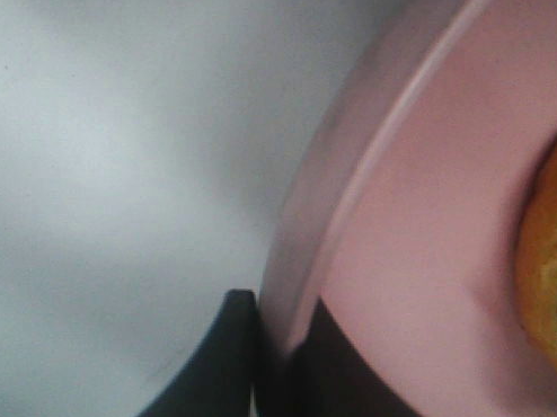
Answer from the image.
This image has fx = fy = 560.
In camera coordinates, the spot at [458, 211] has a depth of 13.1 cm.
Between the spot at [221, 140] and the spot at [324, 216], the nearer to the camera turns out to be the spot at [324, 216].
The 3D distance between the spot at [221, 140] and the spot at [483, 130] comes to 11.8 cm.
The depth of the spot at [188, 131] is 21.2 cm.
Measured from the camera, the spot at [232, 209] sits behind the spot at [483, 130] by 10.9 cm.
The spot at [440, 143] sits 11.8 cm from the camera.
